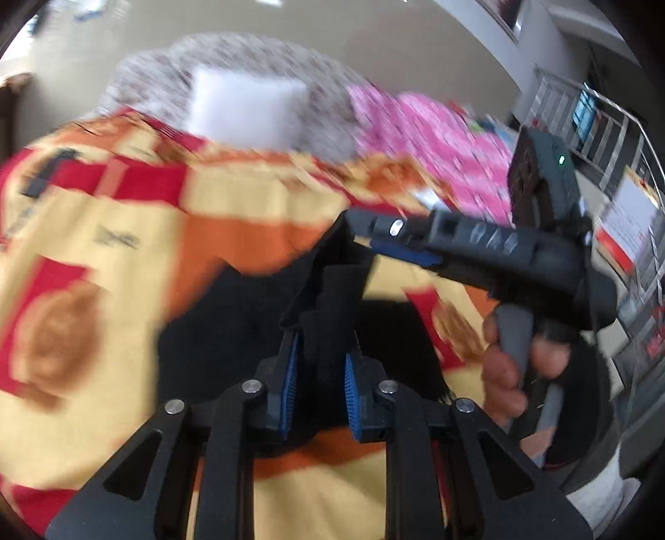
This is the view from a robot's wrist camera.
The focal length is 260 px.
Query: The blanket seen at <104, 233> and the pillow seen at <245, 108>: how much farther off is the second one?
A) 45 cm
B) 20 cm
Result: A
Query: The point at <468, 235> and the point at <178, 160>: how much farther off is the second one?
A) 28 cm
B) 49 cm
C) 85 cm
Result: B
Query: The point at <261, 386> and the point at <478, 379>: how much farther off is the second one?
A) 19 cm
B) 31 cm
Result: A
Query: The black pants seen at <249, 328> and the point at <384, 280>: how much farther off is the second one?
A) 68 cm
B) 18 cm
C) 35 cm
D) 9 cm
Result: B
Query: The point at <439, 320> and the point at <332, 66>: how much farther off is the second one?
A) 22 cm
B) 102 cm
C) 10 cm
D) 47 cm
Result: D
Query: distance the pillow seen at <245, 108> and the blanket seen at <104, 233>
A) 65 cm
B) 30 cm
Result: A
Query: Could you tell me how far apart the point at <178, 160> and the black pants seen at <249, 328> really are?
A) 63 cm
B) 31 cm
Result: A
